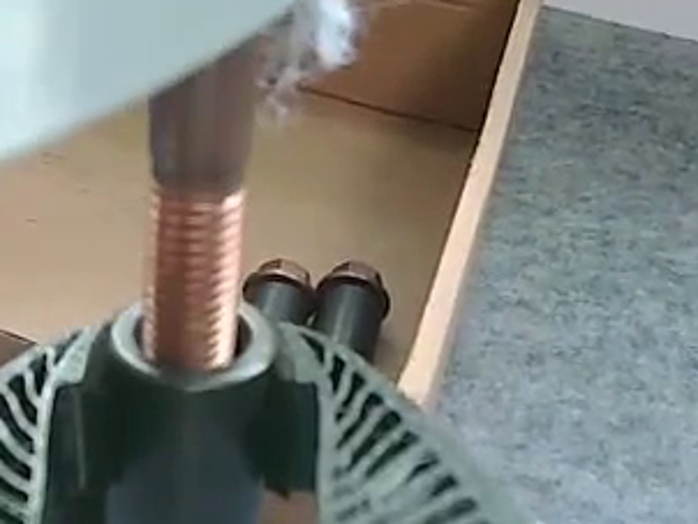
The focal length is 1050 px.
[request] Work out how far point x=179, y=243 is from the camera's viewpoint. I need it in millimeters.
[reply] It's 98 mm away.
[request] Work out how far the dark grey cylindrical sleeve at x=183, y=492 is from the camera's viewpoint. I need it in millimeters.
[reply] It's 111 mm away.
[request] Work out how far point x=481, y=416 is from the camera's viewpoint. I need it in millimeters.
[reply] It's 284 mm away.
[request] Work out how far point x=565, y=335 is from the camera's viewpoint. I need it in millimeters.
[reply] It's 308 mm away.
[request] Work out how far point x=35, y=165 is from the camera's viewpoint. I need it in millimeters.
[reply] It's 346 mm away.
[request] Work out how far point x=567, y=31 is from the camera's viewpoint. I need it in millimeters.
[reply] It's 434 mm away.
